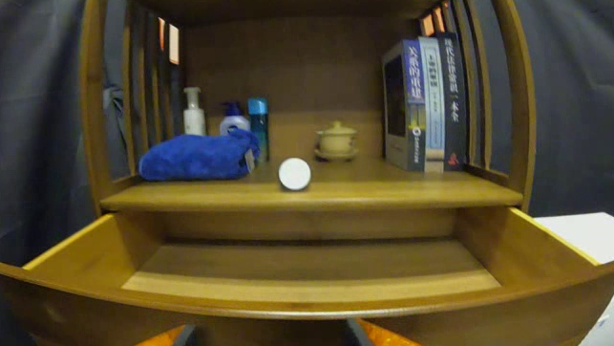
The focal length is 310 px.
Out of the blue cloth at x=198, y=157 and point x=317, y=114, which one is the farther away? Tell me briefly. Depth comparison of the blue cloth at x=198, y=157 and point x=317, y=114: the farther is point x=317, y=114.
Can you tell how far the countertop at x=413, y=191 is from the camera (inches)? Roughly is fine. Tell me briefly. The countertop at x=413, y=191 has a depth from the camera of 15 inches.
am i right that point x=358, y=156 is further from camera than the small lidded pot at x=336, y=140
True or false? true
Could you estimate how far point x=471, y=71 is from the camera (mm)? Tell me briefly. Point x=471, y=71 has a depth from the camera of 473 millimetres.
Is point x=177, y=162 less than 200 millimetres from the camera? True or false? false
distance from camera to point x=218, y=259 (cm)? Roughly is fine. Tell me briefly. From where the picture was taken, point x=218, y=259 is about 46 centimetres away.
